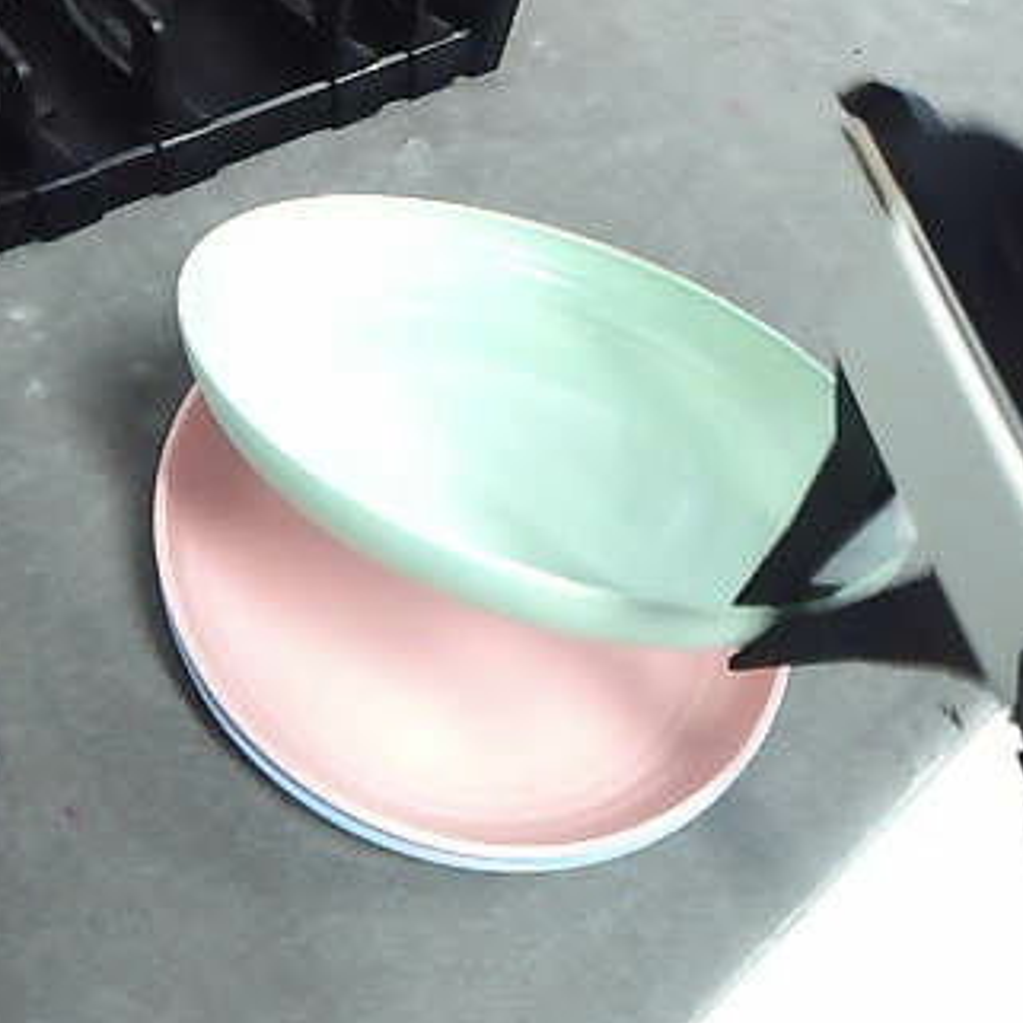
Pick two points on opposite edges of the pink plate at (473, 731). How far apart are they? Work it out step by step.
Physical size ~ 17.1 cm
Opposite edges: (156, 550), (704, 809)
Apparent size = sqrt((704 - 156)**2 + (809 - 550)**2) = 606 px
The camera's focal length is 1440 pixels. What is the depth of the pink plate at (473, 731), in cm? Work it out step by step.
Depth = focal length * physical size / apparent size = 1440 * 17.1 / 606 = 40.6 cm
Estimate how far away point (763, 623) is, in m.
0.323
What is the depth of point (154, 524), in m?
0.453
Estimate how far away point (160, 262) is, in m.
0.518
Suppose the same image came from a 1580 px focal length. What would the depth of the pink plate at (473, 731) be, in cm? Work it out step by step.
Depth = focal length * physical size / apparent size = 1580 * 17.1 / 606 = 44.6 cm
